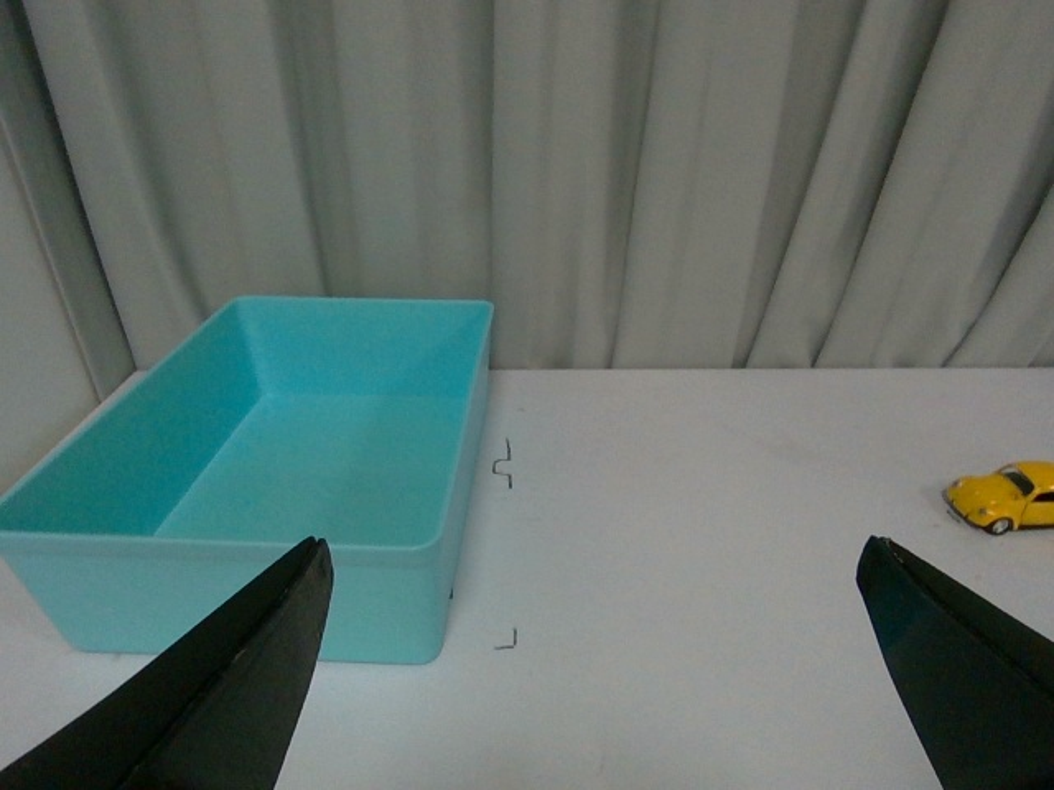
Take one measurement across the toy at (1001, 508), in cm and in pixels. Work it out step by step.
Real size ≈ 4.5 cm
Endpoints: (997, 470), (1004, 532)
Size in the image = √((1004 − 997)² + (532 − 470)²) = 62 px
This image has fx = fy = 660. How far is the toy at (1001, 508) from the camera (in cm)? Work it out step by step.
Distance from the camera = focal length × real size / size in the image = 660 × 4.5 / 62 = 47.9 cm
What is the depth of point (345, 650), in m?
0.368
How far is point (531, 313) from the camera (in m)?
0.602
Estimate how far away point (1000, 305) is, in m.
0.619
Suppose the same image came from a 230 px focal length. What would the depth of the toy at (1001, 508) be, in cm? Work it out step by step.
Distance from the camera = focal length × real size / size in the image = 230 × 4.5 / 62 = 16.7 cm
